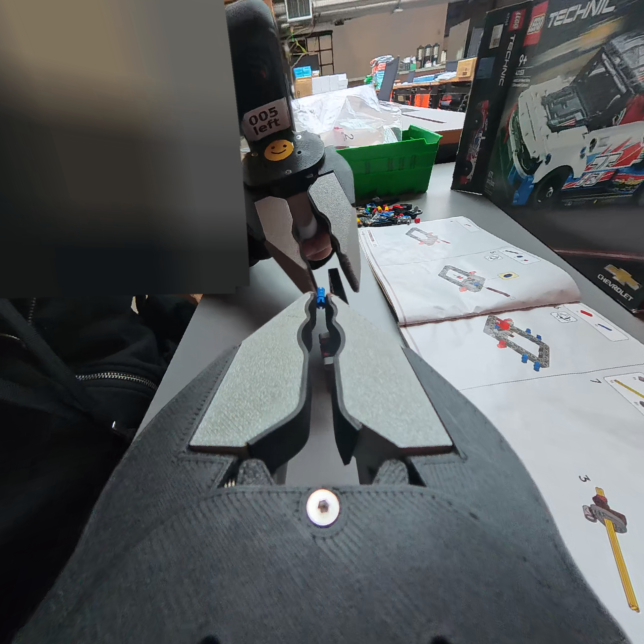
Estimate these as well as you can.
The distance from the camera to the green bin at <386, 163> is 551 millimetres.
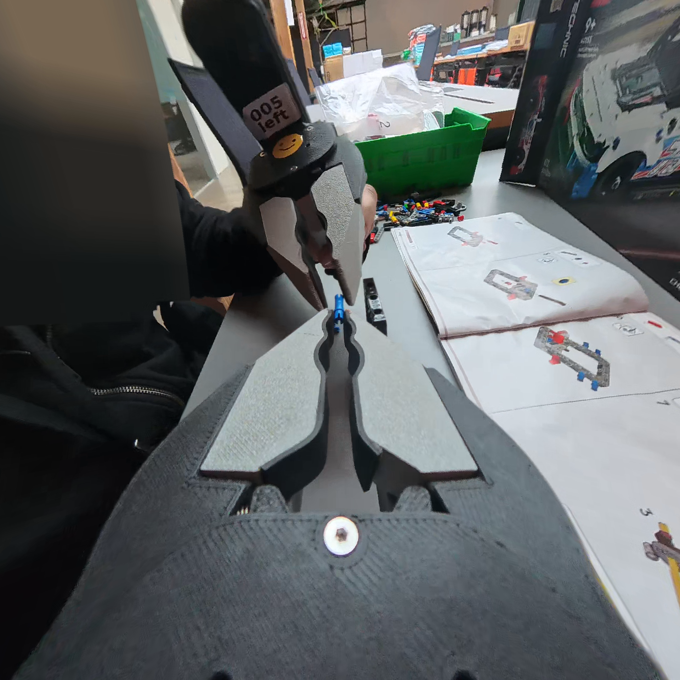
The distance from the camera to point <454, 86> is 1289 millimetres.
